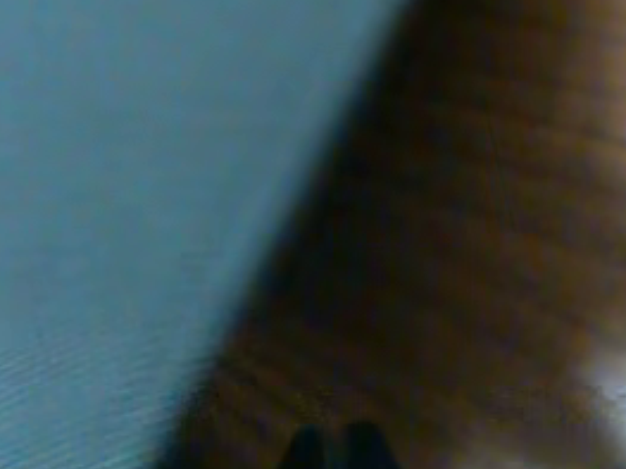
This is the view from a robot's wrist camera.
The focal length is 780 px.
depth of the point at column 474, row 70 approx. 96 millimetres
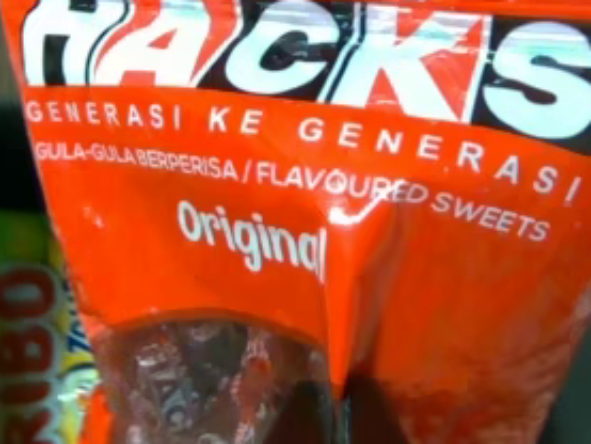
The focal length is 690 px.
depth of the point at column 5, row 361 approx. 239 millimetres
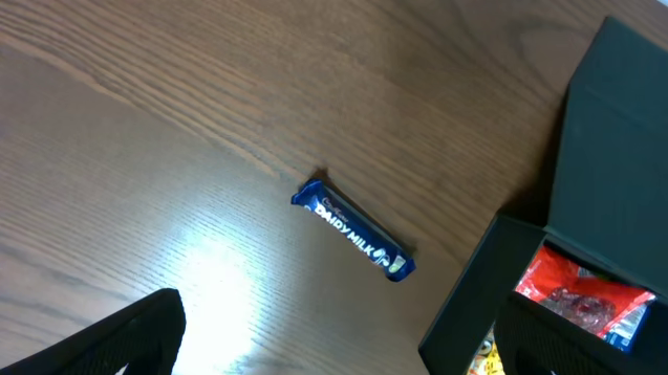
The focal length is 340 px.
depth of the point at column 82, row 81 approx. 335 millimetres
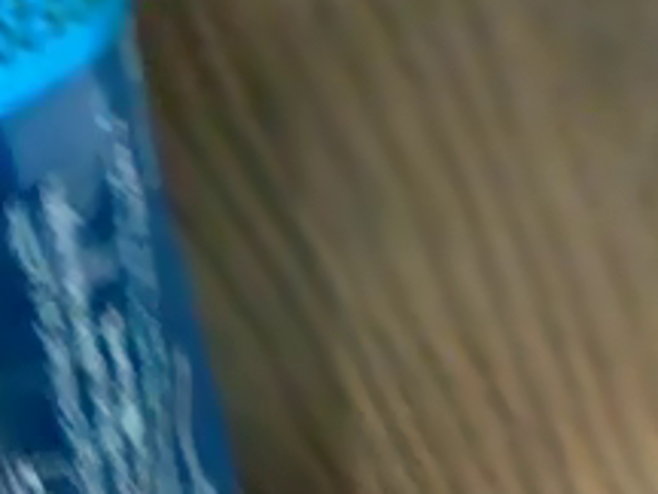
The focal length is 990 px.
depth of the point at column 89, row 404 approx. 80 millimetres
